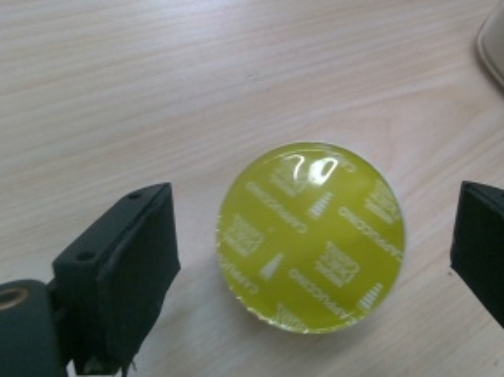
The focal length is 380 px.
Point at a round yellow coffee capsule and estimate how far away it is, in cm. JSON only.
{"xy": [310, 224], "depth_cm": 10.4}
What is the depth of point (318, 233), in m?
0.103
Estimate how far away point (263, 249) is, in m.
0.104
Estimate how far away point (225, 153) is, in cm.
15.7
